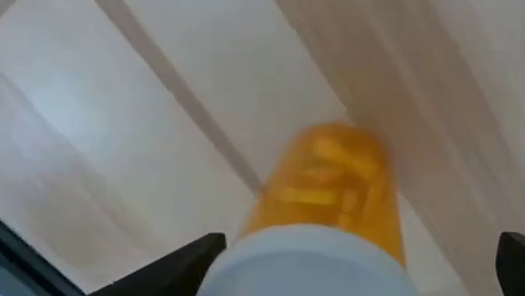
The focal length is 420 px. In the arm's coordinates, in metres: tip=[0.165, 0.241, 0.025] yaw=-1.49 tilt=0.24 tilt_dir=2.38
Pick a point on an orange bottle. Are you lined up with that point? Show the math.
Orange bottle: pixel (319, 273)
Where the gripper would land: (365, 250)
Offset right in the picture ≈ -0.007 m
Offset up in the picture ≈ 0.016 m, after correcting for the viewing angle (in raw pixels, the point is below the landing spot)
Picture right, in the arm's axes = (cos(yaw), sin(yaw)) = (cos(-1.49), sin(-1.49)) = (0.081, -0.997)
Picture up, in the arm's axes = (-sin(yaw), cos(yaw)) = (0.997, 0.081)
Move = offset right × picture right + offset up × picture up = -0.007 × (0.081, -0.997) + 0.016 × (0.997, 0.081) = (0.015, 0.008) m
New position = tip + move = (0.165, 0.241) + (0.015, 0.008) = (0.180, 0.249) m
Length of the move = √(0.015² + 0.008²) = 0.017 m
Lined up (within 0.02 m)? 0.017 < 0.02, so yes
